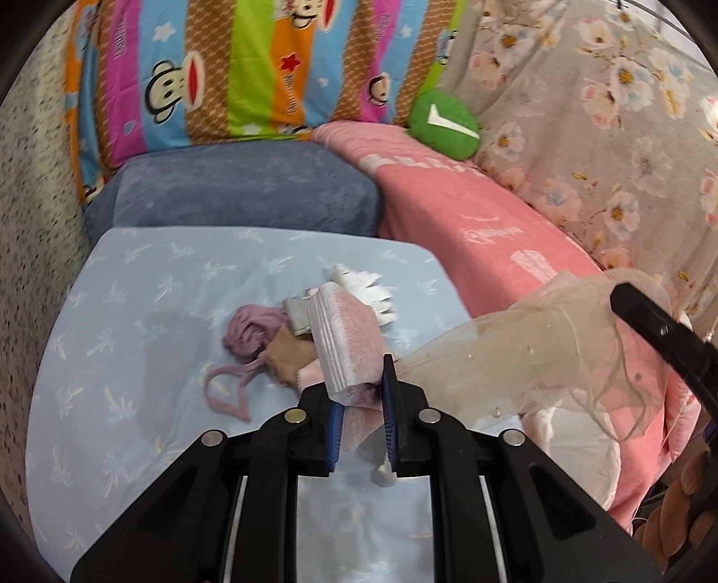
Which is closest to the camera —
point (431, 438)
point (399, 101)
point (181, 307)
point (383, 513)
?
point (431, 438)

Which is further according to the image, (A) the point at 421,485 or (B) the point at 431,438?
(A) the point at 421,485

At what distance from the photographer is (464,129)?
1.03m

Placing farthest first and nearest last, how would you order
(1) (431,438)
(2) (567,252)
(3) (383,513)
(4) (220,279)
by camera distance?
1. (2) (567,252)
2. (4) (220,279)
3. (3) (383,513)
4. (1) (431,438)

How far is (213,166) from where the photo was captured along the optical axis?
1.958 ft

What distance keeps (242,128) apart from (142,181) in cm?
38.9

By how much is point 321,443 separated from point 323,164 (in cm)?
81.3

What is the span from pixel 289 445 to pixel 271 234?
429mm

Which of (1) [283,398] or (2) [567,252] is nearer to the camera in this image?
(1) [283,398]

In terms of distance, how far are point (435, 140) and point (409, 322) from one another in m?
0.99

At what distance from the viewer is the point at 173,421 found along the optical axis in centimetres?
20.6

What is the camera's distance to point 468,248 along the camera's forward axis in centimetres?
55.5

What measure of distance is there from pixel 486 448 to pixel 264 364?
0.881 ft

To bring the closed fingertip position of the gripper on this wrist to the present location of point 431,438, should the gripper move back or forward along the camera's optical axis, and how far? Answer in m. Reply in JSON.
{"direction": "back", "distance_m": 0.061}

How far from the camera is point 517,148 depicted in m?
0.92

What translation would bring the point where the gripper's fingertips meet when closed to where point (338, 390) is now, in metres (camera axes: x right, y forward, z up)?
(-0.008, -0.047, 0.004)

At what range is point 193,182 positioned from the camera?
50.0cm

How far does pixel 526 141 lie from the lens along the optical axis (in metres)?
0.87

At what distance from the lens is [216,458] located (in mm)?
57

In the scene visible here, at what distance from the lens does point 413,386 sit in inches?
3.70

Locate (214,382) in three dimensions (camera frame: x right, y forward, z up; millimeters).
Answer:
(-160, 251, -95)

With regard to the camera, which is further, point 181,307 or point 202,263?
point 202,263

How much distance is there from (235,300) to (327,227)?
0.43m

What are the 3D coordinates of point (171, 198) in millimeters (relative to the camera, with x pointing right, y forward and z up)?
(-399, 442, 195)

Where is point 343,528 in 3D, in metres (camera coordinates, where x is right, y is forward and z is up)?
(-0.020, 0.187, -0.218)

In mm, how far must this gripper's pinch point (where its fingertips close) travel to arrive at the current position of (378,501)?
189

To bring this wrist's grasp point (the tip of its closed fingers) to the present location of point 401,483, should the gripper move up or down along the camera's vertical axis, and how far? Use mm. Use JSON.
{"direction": "down", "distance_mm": 160}
